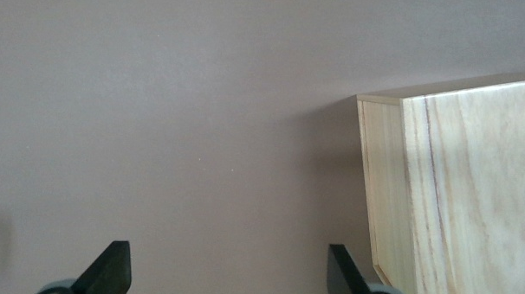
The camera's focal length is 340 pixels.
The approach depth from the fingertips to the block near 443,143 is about 25.5 cm.
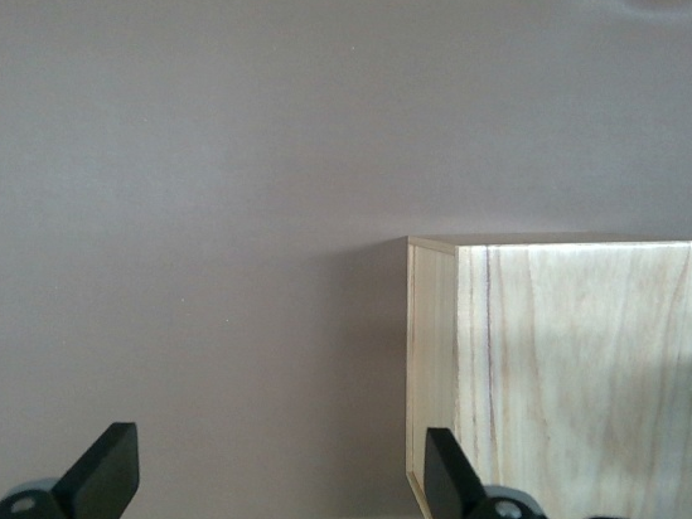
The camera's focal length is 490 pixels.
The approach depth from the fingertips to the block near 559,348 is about 30.6 cm.
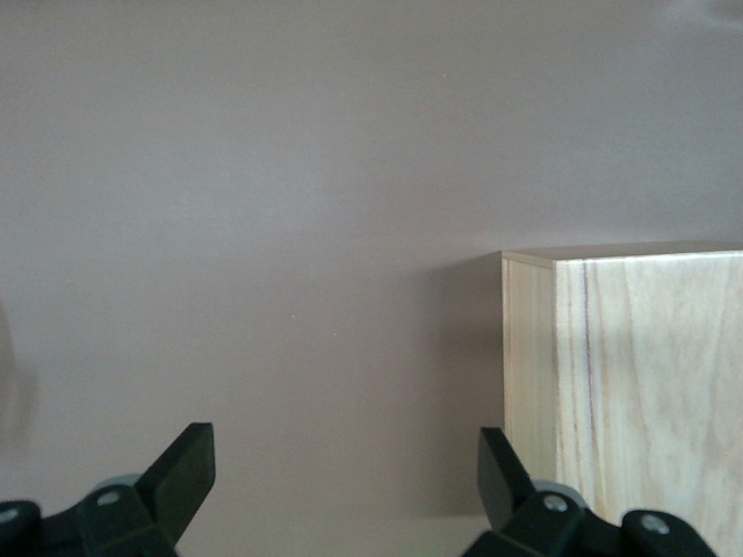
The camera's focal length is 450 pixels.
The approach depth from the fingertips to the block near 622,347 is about 28.2 cm.
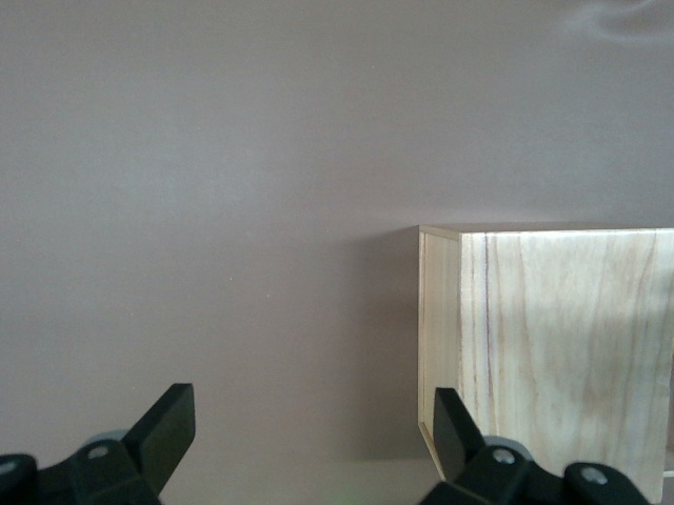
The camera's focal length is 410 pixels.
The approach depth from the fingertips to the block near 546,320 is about 30.5 cm.
